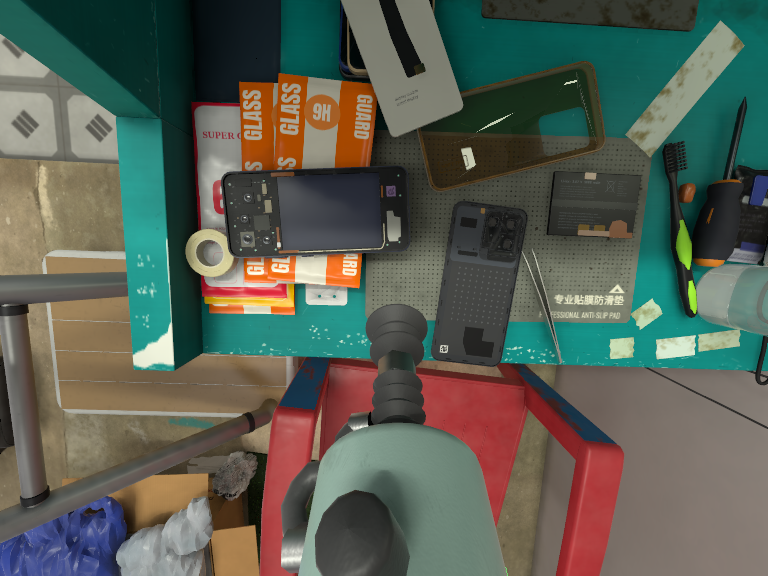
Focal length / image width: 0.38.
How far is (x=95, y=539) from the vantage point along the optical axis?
866 mm

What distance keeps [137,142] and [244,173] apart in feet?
0.267

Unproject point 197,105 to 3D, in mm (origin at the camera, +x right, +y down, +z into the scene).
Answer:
(-168, -165, 277)

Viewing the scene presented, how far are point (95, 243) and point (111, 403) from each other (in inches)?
20.86

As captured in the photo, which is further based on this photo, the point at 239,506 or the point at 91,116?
the point at 239,506

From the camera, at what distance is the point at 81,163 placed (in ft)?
3.282

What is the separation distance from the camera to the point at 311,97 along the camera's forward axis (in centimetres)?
26.6

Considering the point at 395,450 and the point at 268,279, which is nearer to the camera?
the point at 395,450

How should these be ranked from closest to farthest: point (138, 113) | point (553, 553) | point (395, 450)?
point (395, 450) < point (138, 113) < point (553, 553)

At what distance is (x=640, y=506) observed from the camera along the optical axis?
2.516ft

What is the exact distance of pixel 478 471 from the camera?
67 mm

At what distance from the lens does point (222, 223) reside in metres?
0.290

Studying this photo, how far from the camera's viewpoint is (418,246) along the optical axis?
1.008 feet

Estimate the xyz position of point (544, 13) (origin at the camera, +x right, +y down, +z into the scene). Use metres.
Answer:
(0.147, -0.251, 0.281)

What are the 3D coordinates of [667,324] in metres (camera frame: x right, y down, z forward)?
(0.301, 0.039, 0.327)

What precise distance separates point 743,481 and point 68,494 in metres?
1.265

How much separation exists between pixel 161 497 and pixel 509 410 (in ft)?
3.509

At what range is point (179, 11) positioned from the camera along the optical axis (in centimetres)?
26.3

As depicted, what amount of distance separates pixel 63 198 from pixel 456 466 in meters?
1.470

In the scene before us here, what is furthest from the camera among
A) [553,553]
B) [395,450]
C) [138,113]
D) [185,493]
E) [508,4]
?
[553,553]

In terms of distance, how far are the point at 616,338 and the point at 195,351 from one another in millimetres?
436

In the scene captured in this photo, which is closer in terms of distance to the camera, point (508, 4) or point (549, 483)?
point (508, 4)

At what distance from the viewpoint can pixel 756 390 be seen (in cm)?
54.5
